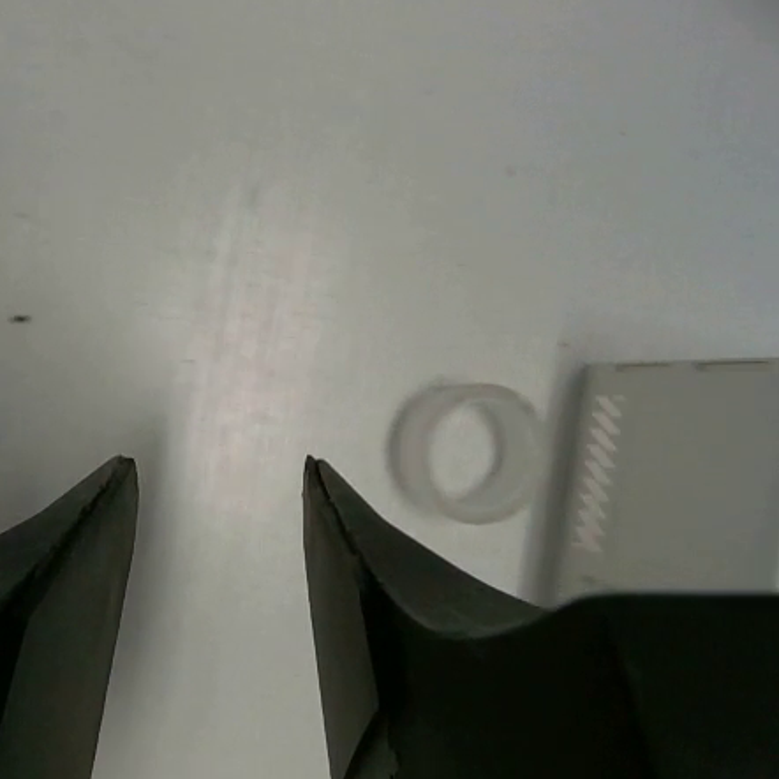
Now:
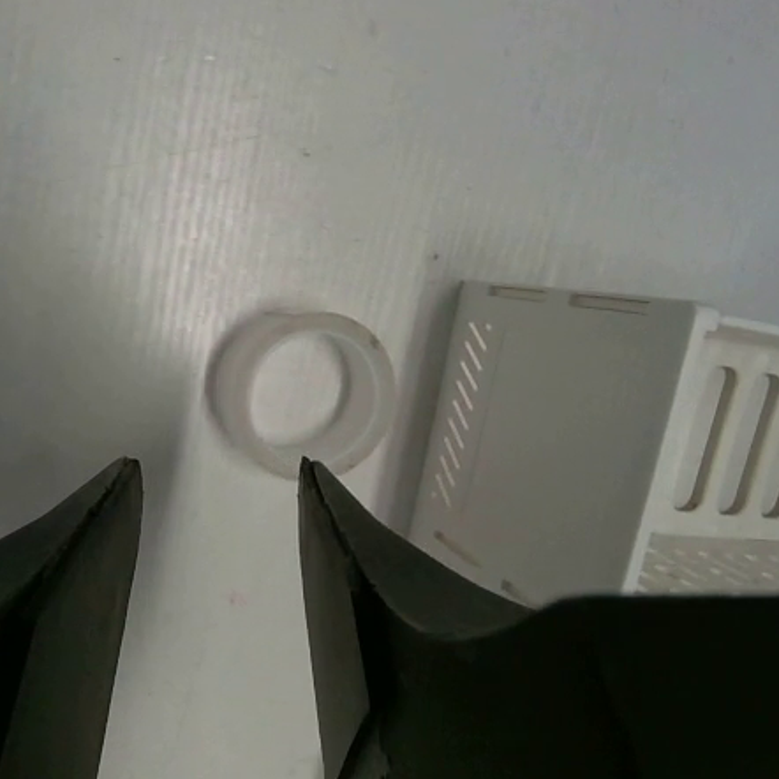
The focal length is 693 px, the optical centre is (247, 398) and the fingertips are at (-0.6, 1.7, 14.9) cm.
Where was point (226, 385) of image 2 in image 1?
[408, 450]
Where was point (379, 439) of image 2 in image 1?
[530, 493]
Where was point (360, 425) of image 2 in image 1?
[516, 480]
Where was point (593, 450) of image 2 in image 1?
[729, 486]
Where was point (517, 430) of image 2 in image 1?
[655, 479]
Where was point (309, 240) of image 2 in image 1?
[462, 331]
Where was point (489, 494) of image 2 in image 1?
[633, 535]
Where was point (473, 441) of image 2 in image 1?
[615, 494]
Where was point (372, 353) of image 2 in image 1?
[525, 417]
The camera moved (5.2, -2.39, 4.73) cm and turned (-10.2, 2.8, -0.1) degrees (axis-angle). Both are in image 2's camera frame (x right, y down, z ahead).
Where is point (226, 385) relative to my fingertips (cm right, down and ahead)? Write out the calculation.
Same point in image 1: (408, 450)
Lens distortion: small
Without the rotation = (408, 450) rotated by (10.2, -2.8, 0.1) degrees = (373, 327)
Disparity in x = 373 - 226 = 147 px
Pixels from centre = 373 - 247 = 126 px
Depth = (focal length × move right - pixels from centre × move ahead) / disparity = (693 × 5.2 - 126 × 4.73) / 147 = (3603.6 - 595.98) / 147 = 3007.62 / 147 = 20.5 cm
Right of the camera = (x - centre x) × depth / focal length = (226 - 247) × 20.5 / 693 = -0.6 cm
Down from the camera = (y - centre y) × depth / focal length = (385 - 398) × 20.5 / 693 = -0.4 cm
Offset = (right, down, depth) - fingertips = (-0.6, -0.4, 20.5) - (-0.6, 1.7, 14.9) = (0.0, -2.1, 5.6) cm
Would closing now pinch that exact spot? no
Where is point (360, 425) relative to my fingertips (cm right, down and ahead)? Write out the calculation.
Same point in image 1: (516, 480)
Lens distortion: small
Without the rotation = (516, 480) rotated by (10.2, -2.8, 0.1) degrees = (476, 356)
Disparity in x = 476 - 360 = 116 px
Pixels from centre = 476 - 247 = 229 px
Depth = (focal length × move right - pixels from centre × move ahead) / disparity = (693 × 5.2 - 229 × 4.73) / 116 = (3603.6 - 1083.17) / 116 = 2520.43 / 116 = 21.7 cm
Right of the camera = (x - centre x) × depth / focal length = (360 - 247) × 21.7 / 693 = 3.5 cm
Down from the camera = (y - centre y) × depth / focal length = (425 - 398) × 21.7 / 693 = 0.8 cm
Offset = (right, down, depth) - fingertips = (3.5, 0.8, 21.7) - (-0.6, 1.7, 14.9) = (4.1, -0.9, 6.8) cm
Would closing now pinch that exact spot? no
